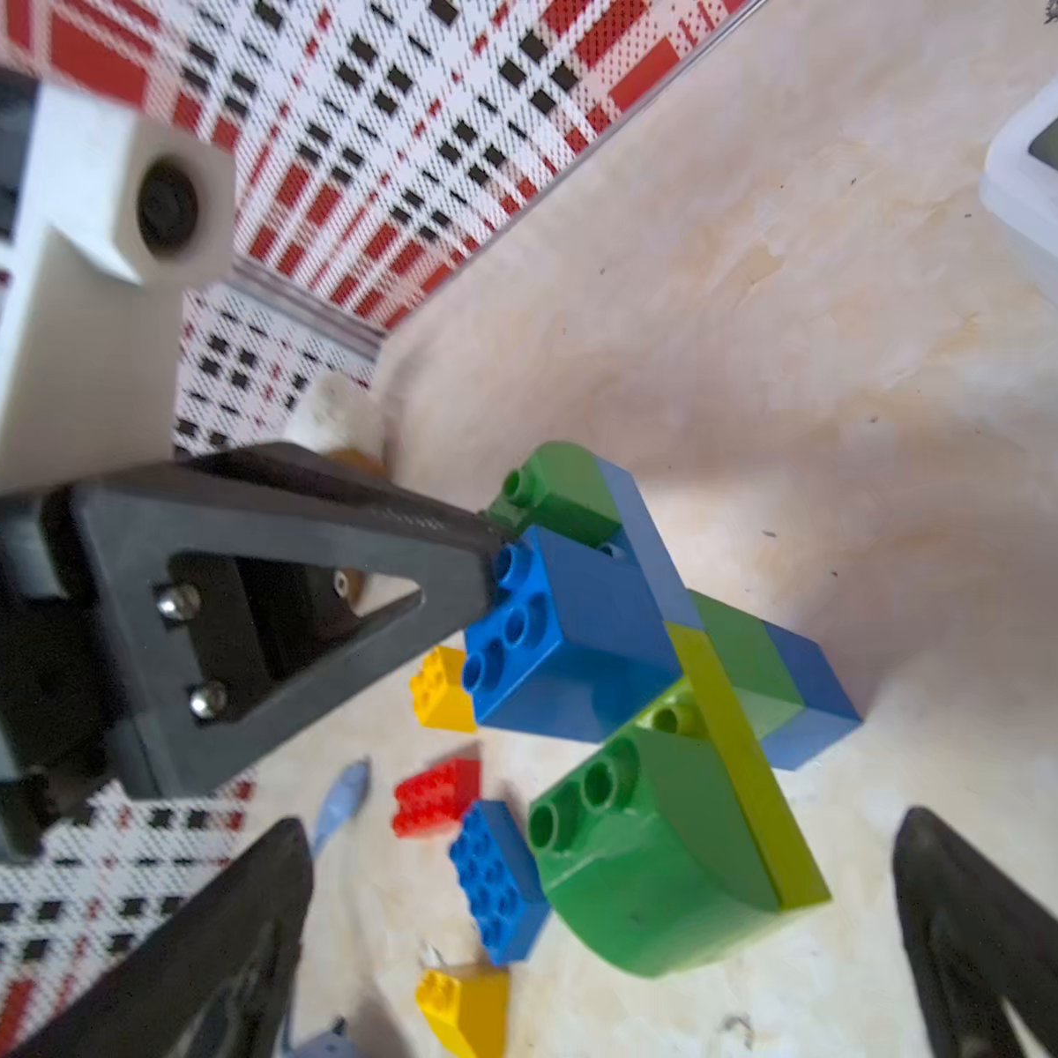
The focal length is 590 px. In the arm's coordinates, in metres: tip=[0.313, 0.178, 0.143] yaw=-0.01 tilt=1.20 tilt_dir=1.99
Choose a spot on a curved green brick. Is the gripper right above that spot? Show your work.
Curved green brick: pixel (651, 870)
Spot straight below the gripper: (644, 862)
Error right in the picture ≈ -0.001 m
Error up in the picture ≈ -0.001 m
Picture right, in the arm's axes = (cos(yaw), sin(yaw)) = (cos(-0.01), sin(-0.01)) = (1.000, -0.010)
Picture up, in the arm's axes = (-sin(yaw), cos(yaw)) = (0.010, 1.000)
Move = error right · picture right + error up · picture up = -0.001 · (1.000, -0.010) + (-0.001) · (0.010, 1.000) = (-0.001, -0.001) m
Goal = tip + move = (0.313, 0.178) + (-0.001, -0.001) = (0.312, 0.177) m
Distance to move = √((-0.001)² + (-0.001)²) = 0.001 m
Lined up (within 0.02 m)? 0.001 < 0.02, so yes
